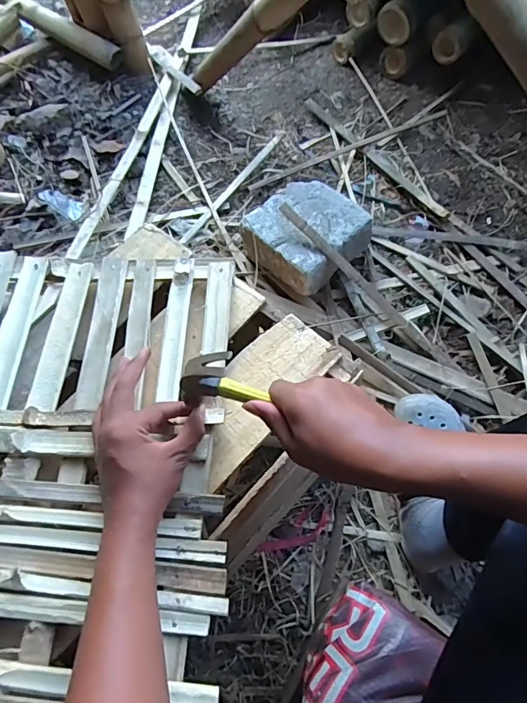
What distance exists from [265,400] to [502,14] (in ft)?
1.658

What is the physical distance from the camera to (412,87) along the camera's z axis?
1.165m

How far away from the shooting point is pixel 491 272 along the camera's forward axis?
932 mm

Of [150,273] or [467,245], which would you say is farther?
[467,245]

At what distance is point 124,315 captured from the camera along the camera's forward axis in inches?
21.34

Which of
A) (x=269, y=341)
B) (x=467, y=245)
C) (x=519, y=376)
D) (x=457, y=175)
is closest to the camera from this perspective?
(x=269, y=341)

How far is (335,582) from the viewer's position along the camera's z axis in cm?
73.5

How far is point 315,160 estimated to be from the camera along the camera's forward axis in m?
1.077

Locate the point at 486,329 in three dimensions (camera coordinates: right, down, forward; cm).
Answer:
(43.6, -4.2, 88.3)

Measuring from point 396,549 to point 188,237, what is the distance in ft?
2.431

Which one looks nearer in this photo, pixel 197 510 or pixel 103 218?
pixel 197 510

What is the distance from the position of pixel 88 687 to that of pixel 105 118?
3.946 feet

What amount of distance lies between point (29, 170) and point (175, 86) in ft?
1.394

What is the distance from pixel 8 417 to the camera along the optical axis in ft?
1.571

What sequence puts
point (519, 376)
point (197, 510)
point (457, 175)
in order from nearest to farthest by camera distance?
point (197, 510), point (519, 376), point (457, 175)

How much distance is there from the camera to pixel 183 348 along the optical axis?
517 mm

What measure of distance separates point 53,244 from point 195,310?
657 mm

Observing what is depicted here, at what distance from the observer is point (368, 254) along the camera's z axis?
0.951 m

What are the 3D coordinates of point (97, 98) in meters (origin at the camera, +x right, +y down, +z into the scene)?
(-0.431, -0.657, 1.170)

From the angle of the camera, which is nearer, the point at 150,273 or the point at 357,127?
the point at 150,273

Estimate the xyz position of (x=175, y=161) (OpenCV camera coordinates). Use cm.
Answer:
(-21.4, -46.4, 110.2)

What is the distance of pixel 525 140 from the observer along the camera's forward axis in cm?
104.8

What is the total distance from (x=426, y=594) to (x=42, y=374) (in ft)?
2.215
